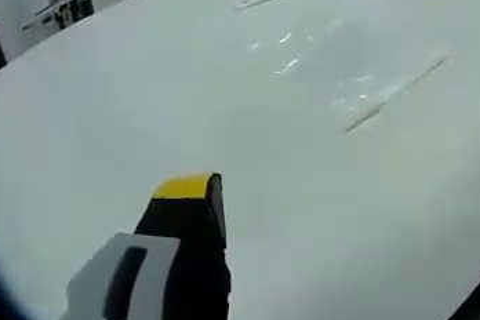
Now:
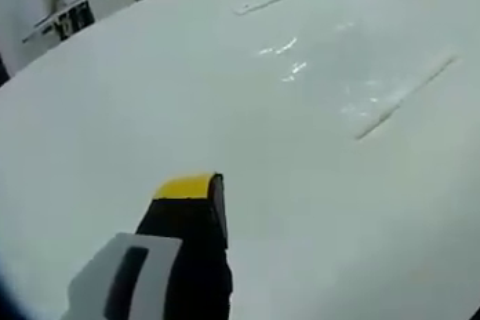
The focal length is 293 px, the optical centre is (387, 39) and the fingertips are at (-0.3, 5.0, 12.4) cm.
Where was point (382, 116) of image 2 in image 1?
[371, 111]
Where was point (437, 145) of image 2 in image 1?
[427, 142]
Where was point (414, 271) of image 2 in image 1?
[401, 268]
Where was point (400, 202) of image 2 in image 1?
[388, 197]
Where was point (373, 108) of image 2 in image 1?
[362, 103]
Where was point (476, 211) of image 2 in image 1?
[465, 209]
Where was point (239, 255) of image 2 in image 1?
[232, 249]
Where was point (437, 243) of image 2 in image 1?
[426, 240]
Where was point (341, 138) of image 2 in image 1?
[332, 133]
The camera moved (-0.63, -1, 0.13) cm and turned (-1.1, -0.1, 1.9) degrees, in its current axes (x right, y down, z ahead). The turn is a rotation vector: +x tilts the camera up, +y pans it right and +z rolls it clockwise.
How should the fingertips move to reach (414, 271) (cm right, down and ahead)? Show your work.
Match in image 1: (401, 268)
Lens distortion: too large to triangulate
Estimated depth ≈ 14.6 cm
Right of the camera ≈ 1.7 cm
Down from the camera ≈ 15.1 cm
Offset = (right, down, depth) - fingertips = (1.7, 15.1, 14.6) - (-0.3, 5.0, 12.4) = (2.0, 10.1, 2.2) cm
Is that point where the fingertips would close? no
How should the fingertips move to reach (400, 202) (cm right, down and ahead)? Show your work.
Match in image 1: (388, 197)
Lens distortion: too large to triangulate
Estimated depth ≈ 19.7 cm
Right of the camera ≈ 1.0 cm
Down from the camera ≈ 12.3 cm
Offset = (right, down, depth) - fingertips = (1.0, 12.3, 19.7) - (-0.3, 5.0, 12.4) = (1.3, 7.3, 7.3) cm
Is that point where the fingertips would close? no
